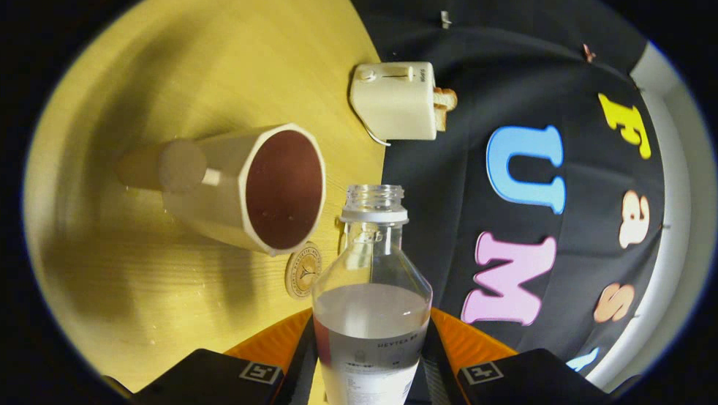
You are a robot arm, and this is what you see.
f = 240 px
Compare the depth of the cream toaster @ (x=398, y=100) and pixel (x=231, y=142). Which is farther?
The cream toaster @ (x=398, y=100)
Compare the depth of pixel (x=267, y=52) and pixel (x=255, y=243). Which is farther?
Pixel (x=267, y=52)
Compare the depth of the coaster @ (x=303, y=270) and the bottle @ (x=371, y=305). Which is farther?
The coaster
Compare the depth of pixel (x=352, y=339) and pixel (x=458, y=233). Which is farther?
Pixel (x=458, y=233)
